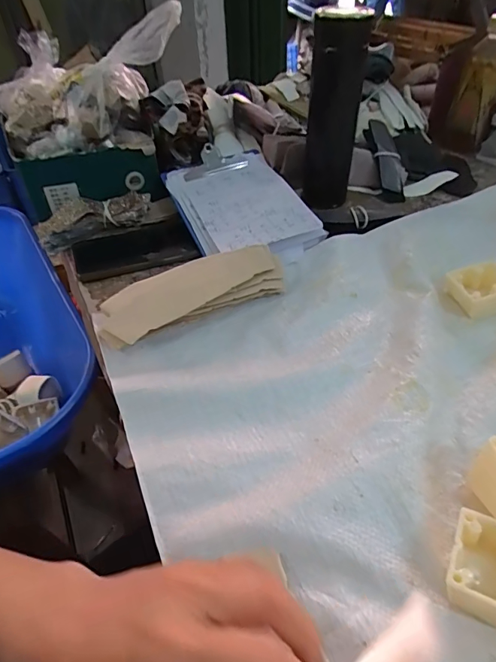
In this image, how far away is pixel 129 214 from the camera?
555 mm

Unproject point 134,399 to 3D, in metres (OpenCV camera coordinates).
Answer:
(-0.093, 0.056, 0.346)

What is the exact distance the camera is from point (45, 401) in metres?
0.557

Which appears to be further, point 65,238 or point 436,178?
point 436,178

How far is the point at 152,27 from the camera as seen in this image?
58.1 centimetres

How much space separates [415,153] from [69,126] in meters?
0.523

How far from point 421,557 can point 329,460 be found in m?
0.082

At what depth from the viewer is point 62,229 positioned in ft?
1.731

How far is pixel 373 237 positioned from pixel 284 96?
1.110ft

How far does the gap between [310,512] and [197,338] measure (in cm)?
19.9

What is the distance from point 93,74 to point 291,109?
303 mm

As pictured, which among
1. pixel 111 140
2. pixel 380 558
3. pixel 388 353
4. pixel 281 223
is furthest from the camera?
pixel 111 140

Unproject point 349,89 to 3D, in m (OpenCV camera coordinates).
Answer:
(0.129, -0.309, 0.540)

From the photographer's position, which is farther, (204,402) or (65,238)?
(65,238)

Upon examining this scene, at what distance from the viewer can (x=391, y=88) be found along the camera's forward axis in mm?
753

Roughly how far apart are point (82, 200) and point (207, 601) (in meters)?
0.502

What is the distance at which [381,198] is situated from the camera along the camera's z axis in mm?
637

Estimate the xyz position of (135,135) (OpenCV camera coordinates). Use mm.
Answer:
(-154, -269, 580)

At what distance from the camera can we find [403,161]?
2.170 ft

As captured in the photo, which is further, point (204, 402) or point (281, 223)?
point (281, 223)

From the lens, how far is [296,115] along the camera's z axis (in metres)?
0.719

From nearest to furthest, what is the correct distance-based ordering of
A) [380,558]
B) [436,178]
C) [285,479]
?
[380,558] < [285,479] < [436,178]

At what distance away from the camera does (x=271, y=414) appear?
35.5 centimetres
